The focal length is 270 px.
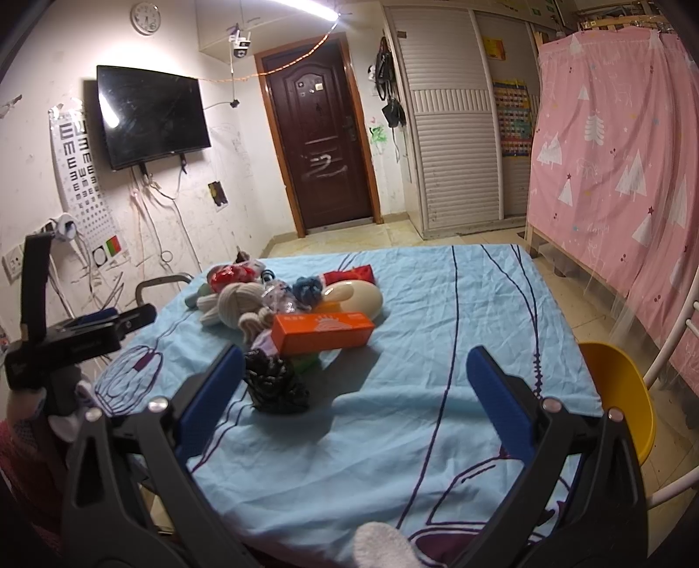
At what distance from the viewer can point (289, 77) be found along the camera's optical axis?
208.7 cm

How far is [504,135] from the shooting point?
70.03 inches

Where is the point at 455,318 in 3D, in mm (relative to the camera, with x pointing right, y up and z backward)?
(103, -44, -260)

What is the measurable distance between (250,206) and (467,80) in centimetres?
219.8

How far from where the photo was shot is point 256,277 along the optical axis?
1.186 ft

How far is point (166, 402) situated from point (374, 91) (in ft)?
8.865

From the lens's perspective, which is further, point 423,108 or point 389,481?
point 423,108

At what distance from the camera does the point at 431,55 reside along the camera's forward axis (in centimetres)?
146.1

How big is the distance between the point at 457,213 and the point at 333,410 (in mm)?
2192

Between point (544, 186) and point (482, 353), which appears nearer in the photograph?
point (482, 353)

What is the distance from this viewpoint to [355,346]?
0.249 metres

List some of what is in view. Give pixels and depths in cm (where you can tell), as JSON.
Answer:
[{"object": "black bag", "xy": [275, 385], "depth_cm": 17.5}, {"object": "television", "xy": [153, 116], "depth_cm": 92.3}, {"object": "ceiling tube light", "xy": [305, 8]}]

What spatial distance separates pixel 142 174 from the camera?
96.0cm

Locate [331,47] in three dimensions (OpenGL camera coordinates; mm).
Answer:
(-228, 2253, -1941)

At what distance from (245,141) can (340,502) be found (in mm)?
2842

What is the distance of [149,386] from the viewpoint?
22.6 centimetres

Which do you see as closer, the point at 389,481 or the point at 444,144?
the point at 389,481

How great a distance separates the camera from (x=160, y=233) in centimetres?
111.8
